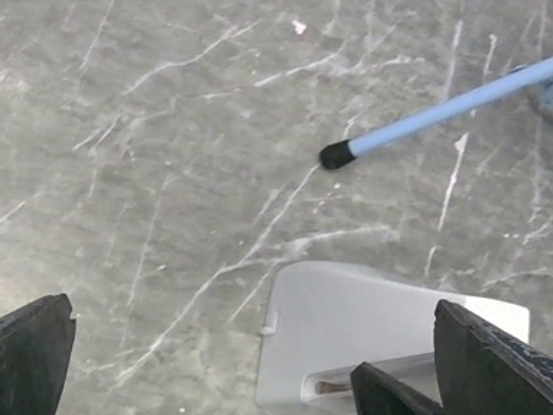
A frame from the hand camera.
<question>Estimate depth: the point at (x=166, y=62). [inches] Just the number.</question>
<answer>18.6</answer>
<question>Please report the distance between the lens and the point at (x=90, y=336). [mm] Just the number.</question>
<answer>408</answer>
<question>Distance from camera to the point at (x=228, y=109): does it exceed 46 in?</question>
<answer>nope</answer>
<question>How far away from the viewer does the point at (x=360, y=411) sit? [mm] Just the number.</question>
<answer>312</answer>
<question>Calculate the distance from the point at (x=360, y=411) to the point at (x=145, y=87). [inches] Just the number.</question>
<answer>11.0</answer>
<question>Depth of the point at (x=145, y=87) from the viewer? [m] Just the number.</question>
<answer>0.461</answer>
